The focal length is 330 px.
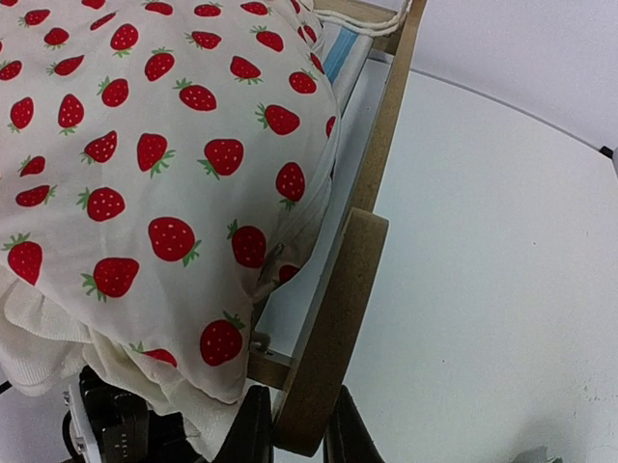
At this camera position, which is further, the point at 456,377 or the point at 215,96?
the point at 456,377

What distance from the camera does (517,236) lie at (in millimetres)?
331

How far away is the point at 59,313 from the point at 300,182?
12.7cm

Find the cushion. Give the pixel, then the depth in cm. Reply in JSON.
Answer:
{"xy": [145, 145], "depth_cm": 13.3}

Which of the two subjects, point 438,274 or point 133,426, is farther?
point 438,274

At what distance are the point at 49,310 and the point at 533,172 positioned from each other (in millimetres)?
518

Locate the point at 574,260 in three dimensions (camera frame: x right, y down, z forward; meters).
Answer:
(0.346, 0.037, 0.324)

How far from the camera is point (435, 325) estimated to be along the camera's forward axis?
28.3 centimetres

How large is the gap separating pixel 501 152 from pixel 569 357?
0.901 feet

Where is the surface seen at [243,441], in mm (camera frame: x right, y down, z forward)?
(-13, 48, 65)

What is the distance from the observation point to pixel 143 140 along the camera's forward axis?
134 millimetres

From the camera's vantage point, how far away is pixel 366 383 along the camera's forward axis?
25.8 cm

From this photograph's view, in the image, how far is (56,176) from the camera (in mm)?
123

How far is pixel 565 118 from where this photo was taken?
0.43 meters

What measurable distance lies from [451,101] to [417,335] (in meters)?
0.33

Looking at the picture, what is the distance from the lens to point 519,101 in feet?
1.46

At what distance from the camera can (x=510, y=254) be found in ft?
1.05

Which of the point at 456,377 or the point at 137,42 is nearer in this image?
the point at 137,42
